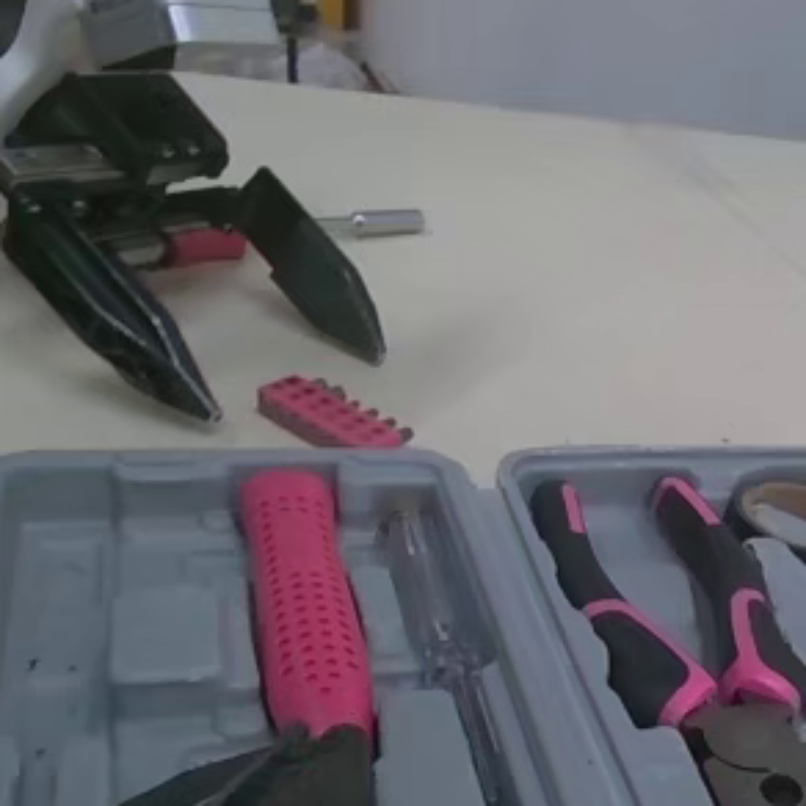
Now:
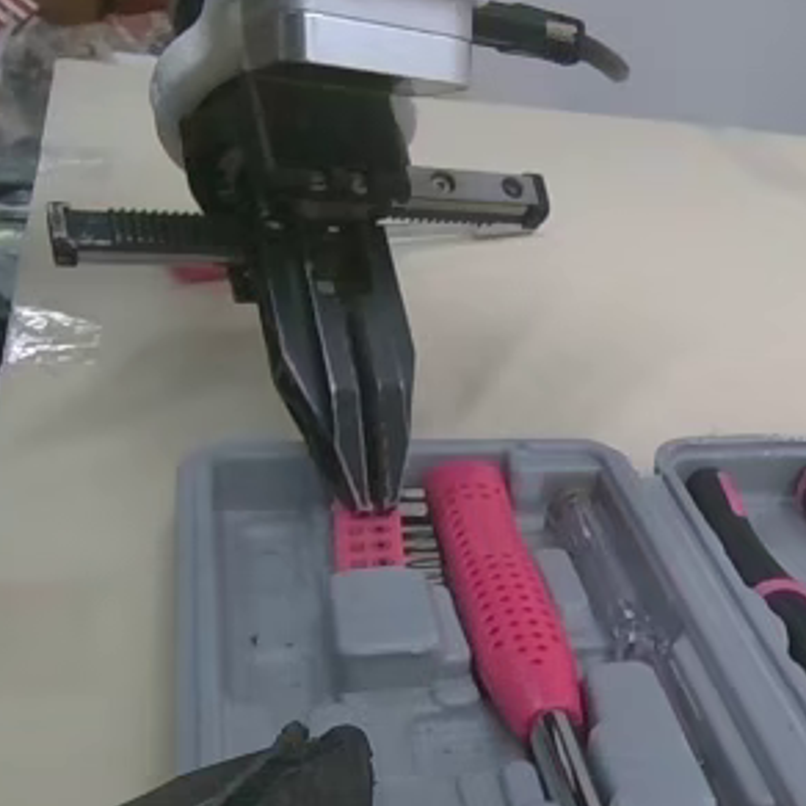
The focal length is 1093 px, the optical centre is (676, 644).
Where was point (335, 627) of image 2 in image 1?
[110, 653]
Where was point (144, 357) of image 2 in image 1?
out of view
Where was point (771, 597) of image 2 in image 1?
[597, 619]
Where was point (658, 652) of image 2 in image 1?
[467, 678]
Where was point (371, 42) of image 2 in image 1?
moved
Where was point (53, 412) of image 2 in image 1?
out of view
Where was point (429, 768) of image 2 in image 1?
out of view
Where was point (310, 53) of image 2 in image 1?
moved
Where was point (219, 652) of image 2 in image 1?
out of view
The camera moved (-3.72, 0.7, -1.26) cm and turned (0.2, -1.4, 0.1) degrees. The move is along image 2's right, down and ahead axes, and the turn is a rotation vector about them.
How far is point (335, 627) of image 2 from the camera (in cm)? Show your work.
In image 1: (110, 653)
Lens distortion: small
Without the rotation = (110, 653) rotated by (-0.2, 1.4, -0.1) degrees = (143, 658)
Shift in x = 143 − 335 = -192 px
Pixels from centre = 143 − 676 = -533 px
Depth = (focal length × move right − pixels from centre × move ahead) / shift = (1093 × (-3.72) − (-533) × (-1.26)) / (-192) = (-4065.96 − 671.58) / (-192) = -4737.54 / (-192) = 24.7 cm
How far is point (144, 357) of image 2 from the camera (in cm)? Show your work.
In image 1: out of view, so can't triangulate
Depth ≈ 34.6 cm
